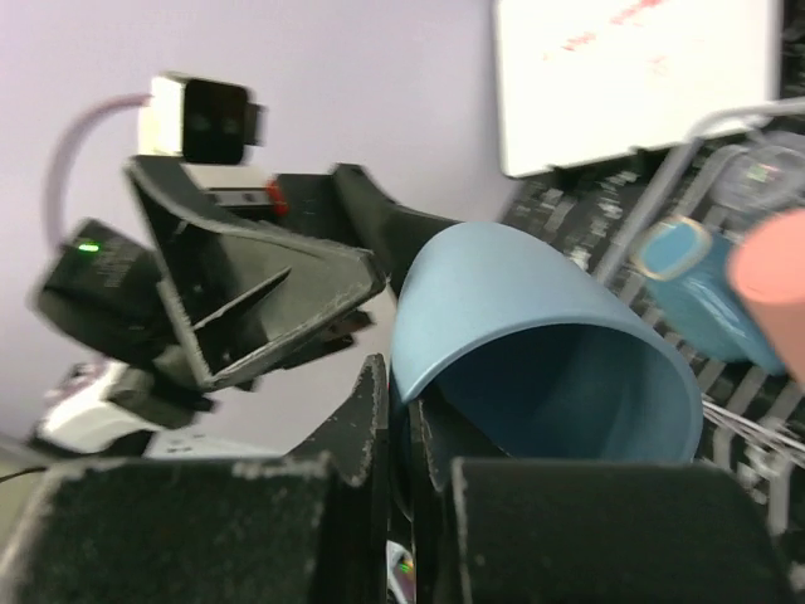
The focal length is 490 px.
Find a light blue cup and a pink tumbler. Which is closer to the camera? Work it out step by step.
Light blue cup: at (681, 258), depth ≈ 34.7 cm
Pink tumbler: at (767, 264), depth ≈ 26.6 cm
Comparison: 26.6 < 34.7
Answer: pink tumbler
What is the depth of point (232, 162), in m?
0.275
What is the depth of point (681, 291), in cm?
35.1
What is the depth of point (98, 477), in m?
0.033
